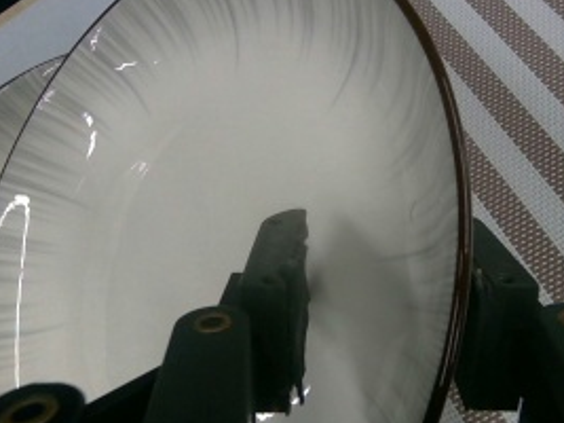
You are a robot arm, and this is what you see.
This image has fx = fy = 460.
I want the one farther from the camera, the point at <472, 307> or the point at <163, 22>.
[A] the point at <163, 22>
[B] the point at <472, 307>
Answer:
A
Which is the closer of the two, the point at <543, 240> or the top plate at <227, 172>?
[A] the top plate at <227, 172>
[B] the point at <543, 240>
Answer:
B
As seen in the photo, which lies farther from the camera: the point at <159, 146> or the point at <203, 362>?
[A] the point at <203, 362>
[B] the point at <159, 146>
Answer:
B
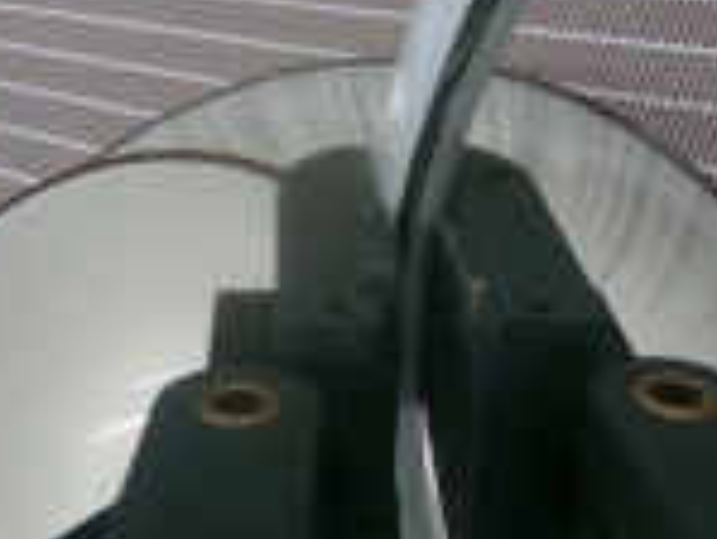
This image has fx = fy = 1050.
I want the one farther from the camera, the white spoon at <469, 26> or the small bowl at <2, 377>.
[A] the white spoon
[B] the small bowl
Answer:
B
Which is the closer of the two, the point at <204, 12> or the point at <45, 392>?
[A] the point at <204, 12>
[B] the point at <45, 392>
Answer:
B
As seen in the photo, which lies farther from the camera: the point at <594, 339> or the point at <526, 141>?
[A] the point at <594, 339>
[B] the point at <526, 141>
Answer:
B
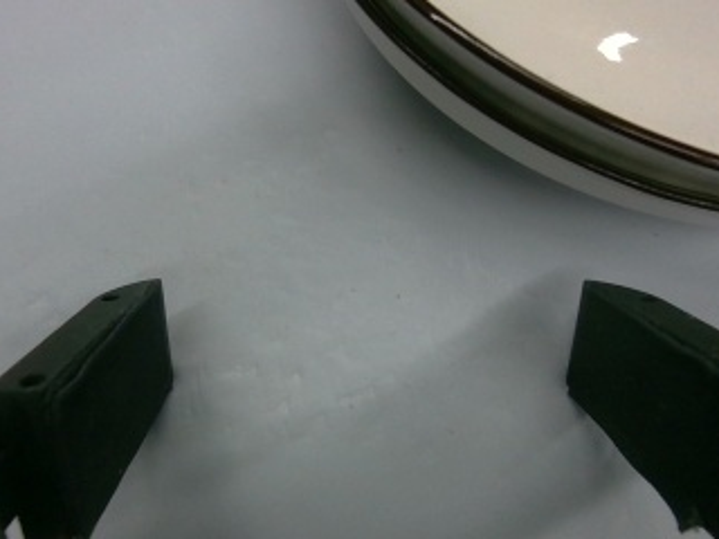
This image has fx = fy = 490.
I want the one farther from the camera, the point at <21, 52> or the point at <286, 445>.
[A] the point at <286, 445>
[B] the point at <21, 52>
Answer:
B
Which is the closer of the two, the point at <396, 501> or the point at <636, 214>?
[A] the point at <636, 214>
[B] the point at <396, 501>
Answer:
B
